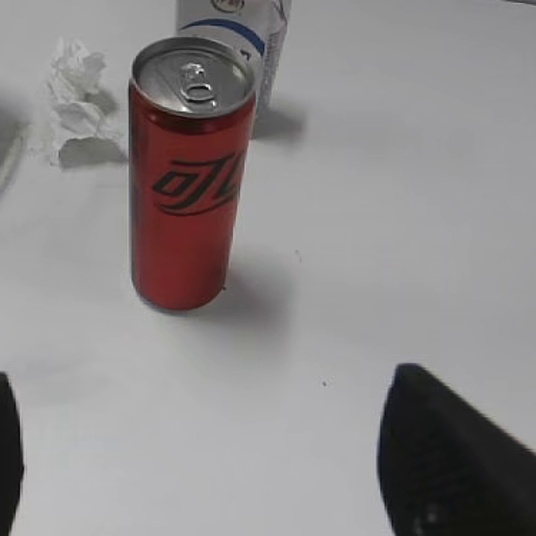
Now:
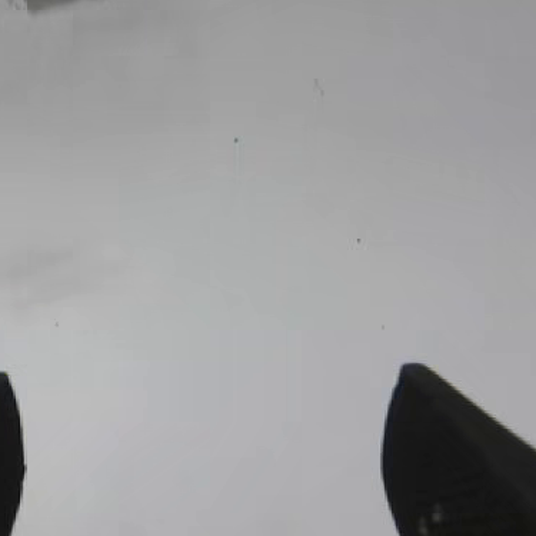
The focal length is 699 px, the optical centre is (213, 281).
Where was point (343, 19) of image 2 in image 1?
[321, 206]
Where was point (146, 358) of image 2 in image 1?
[117, 466]
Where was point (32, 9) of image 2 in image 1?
[63, 166]
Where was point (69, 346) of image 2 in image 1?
[48, 447]
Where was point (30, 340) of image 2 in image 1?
hidden
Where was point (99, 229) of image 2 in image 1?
[92, 348]
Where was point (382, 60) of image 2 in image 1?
[351, 242]
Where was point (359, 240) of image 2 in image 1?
[320, 385]
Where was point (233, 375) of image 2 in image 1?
[196, 491]
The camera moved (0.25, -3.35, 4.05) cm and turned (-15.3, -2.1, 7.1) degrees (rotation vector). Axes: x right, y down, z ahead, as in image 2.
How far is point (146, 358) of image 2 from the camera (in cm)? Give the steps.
Match in image 1: (117, 466)
Lens distortion: small
Without the rotation = (117, 466) rotated by (15.3, 2.1, -7.1) degrees = (157, 284)
Shift in y = 284 - 358 = -74 px
Pixels from centre = 284 - 281 = 3 px
Depth = (focal length * move down - pixels from centre * move ahead) / shift = (699 * (-3.35) - 3 * 4.05) / (-74) = (-2341.65 - 12.15) / (-74) = -2353.8 / (-74) = 31.8 cm
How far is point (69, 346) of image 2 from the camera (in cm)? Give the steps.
Match in image 1: (48, 447)
Lens distortion: small
Without the rotation = (48, 447) rotated by (15.3, 2.1, -7.1) degrees = (89, 274)
Shift in y = 274 - 346 = -72 px
Pixels from centre = 274 - 281 = -7 px
Depth = (focal length * move down - pixels from centre * move ahead) / shift = (699 * (-3.35) - (-7) * 4.05) / (-72) = (-2341.65 - (-28.35)) / (-72) = -2313.3 / (-72) = 32.1 cm
